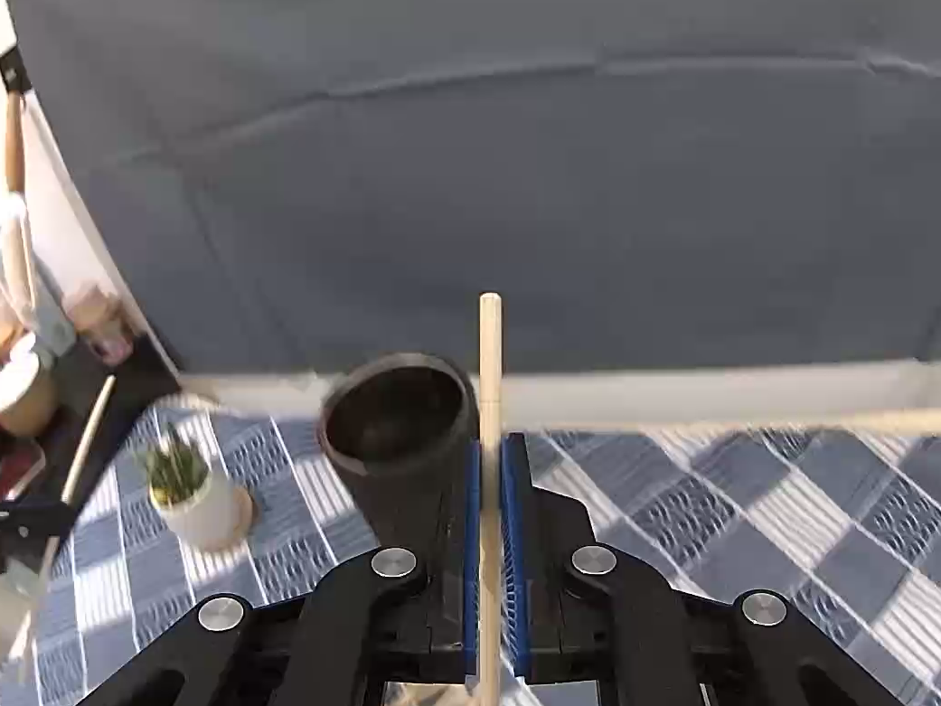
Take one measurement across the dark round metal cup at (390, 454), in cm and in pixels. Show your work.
True span ≈ 12.4 cm
Edge pixels: (373, 528), (415, 354)
Apparent span = √((415 - 373)² + (528 - 354)²) = 179 px
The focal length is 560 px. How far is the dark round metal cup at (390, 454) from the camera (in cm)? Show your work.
Distance = focal length × true span / apparent span = 560 × 12.4 / 179 = 38.8 cm
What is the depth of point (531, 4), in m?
0.34
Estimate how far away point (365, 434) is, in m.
0.39
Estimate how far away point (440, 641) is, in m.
0.07
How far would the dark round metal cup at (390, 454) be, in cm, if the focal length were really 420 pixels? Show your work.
Distance = focal length × true span / apparent span = 420 × 12.4 / 179 = 29.1 cm
